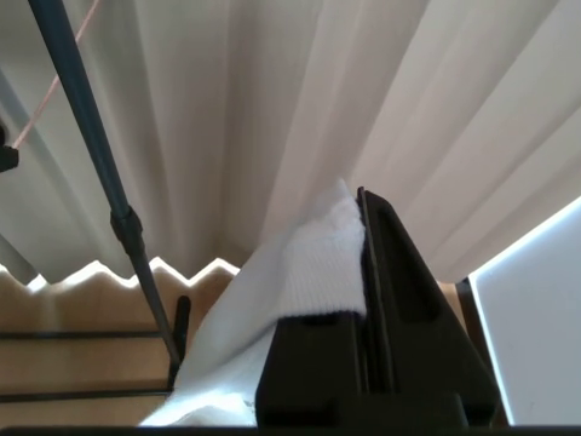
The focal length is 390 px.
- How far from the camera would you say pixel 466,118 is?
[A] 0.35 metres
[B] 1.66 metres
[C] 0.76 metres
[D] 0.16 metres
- [C]
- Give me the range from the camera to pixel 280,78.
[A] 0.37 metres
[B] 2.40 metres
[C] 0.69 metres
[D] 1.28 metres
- [C]
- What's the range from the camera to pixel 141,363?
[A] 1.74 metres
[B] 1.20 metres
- [B]
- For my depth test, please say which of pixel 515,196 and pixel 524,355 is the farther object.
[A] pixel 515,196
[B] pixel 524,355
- [B]
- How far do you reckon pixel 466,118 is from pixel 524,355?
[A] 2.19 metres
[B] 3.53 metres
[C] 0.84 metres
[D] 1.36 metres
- [C]
